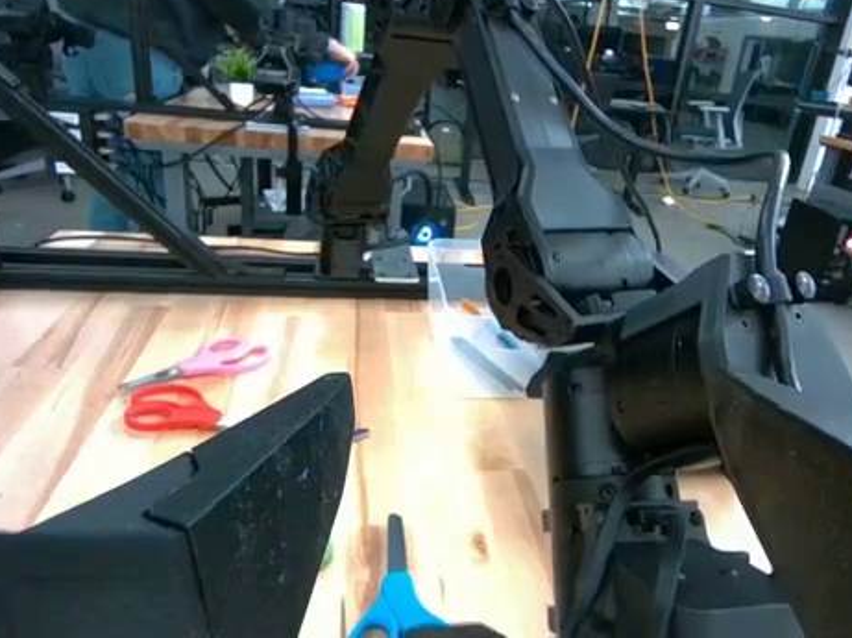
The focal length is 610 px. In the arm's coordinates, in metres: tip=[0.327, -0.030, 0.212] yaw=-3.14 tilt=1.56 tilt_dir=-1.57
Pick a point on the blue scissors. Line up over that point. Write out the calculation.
Blue scissors: pixel (396, 613)
Going straight down, the gripper lands: below the picture
Error right in the picture ≈ -0.044 m
Error up in the picture ≈ 0.137 m
Picture right, in the arm's axes = (cos(yaw), sin(yaw)) = (cos(-3.14), sin(-3.14)) = (-1.000, -0.002)
Picture up, in the arm's axes = (-sin(yaw), cos(yaw)) = (0.002, -1.000)
Move = error right · picture right + error up · picture up = -0.044 · (-1.000, -0.002) + 0.137 · (0.002, -1.000) = (0.044, -0.137) m
New position = tip + move = (0.327, -0.030) + (0.044, -0.137) = (0.371, -0.167) m
Distance to move = √(0.044² + (-0.137)²) = 0.144 m
Lined up to begin with (within 0.02 m)? 0.144 ≥ 0.02, so no
